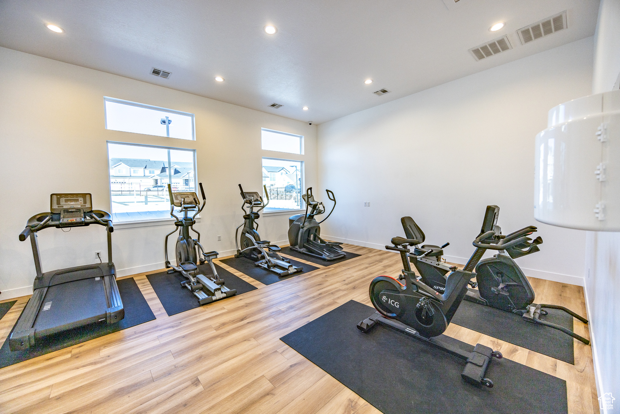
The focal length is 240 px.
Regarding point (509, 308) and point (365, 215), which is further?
point (365, 215)

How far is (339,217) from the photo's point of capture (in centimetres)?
685

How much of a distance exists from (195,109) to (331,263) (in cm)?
418

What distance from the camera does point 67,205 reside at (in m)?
3.12

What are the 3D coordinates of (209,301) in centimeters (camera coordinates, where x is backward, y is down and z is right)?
(-315, 123, -131)

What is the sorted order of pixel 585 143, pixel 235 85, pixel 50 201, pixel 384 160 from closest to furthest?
pixel 585 143, pixel 50 201, pixel 235 85, pixel 384 160

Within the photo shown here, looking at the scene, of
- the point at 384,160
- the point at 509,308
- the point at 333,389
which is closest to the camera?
the point at 333,389

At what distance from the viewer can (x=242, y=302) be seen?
3158 mm

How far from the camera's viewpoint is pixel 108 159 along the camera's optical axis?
13.4 ft

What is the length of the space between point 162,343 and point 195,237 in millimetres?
2869

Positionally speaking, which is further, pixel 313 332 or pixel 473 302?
pixel 473 302

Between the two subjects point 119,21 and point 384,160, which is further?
point 384,160

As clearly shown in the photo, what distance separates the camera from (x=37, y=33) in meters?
3.00

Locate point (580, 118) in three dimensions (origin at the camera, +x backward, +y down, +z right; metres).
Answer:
(-0.65, -0.24, 0.72)

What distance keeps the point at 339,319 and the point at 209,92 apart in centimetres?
476

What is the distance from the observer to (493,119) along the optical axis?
4121mm

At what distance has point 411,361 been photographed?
2037 millimetres

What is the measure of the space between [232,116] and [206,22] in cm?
270

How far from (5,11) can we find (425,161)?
6282mm

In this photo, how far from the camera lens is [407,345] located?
2.24m

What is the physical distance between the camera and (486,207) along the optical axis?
426cm

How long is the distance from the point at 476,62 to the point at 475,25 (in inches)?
43.6

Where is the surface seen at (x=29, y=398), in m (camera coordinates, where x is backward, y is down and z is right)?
(-1.72, 1.36, -2.00)
